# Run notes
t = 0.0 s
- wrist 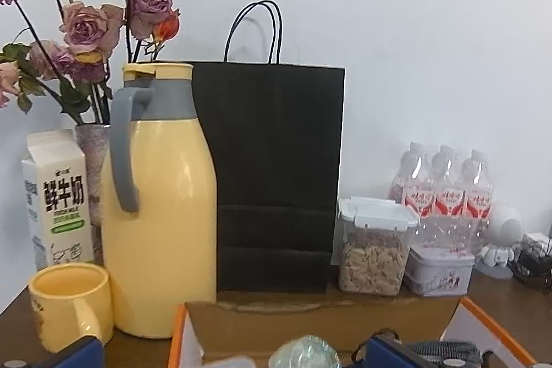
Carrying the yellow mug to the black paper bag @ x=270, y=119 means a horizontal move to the right in the frame.
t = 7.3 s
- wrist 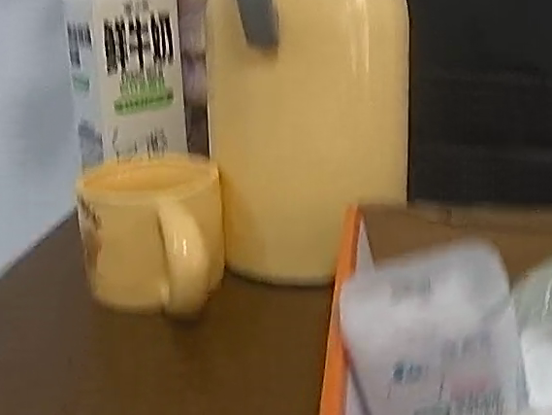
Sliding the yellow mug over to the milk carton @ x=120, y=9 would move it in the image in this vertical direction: up.
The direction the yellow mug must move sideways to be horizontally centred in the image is right.
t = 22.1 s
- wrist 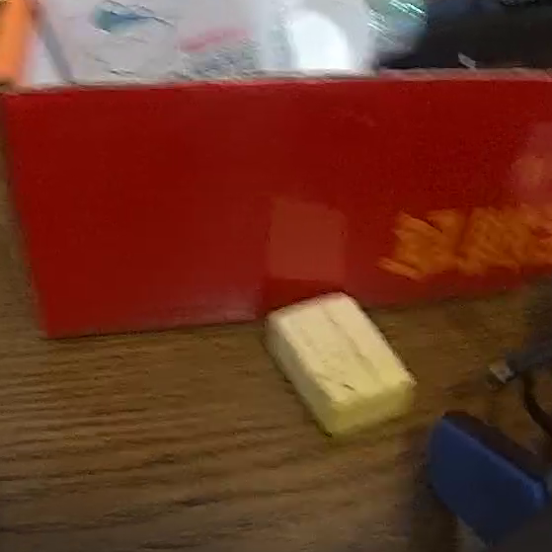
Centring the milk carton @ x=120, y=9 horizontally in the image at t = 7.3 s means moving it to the right.
